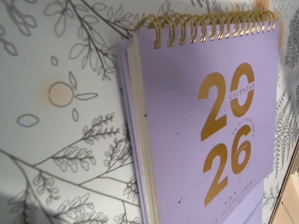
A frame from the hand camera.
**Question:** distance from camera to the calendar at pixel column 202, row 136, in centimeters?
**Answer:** 13.5 cm.

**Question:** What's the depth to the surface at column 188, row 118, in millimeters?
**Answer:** 124 mm.

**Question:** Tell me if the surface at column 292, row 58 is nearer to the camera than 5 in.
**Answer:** Nope.

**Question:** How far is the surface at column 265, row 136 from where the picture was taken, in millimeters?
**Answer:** 198 mm.

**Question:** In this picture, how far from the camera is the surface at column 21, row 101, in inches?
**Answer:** 3.4 in.

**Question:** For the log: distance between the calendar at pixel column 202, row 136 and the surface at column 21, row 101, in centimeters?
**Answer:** 9.2 cm.

